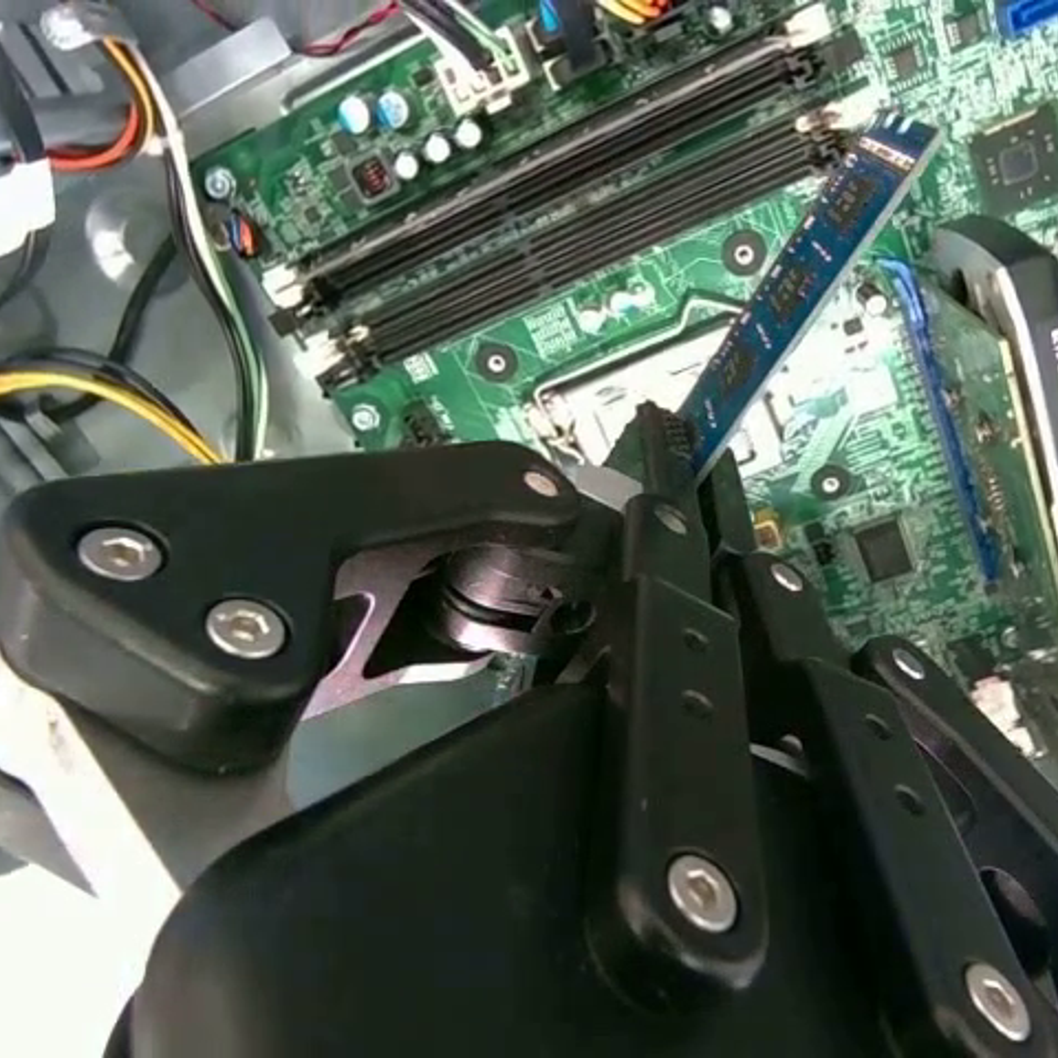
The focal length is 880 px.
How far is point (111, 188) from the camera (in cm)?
24.0
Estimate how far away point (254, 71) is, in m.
0.220
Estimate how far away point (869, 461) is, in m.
0.264
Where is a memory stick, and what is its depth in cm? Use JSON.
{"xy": [810, 265], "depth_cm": 14.8}
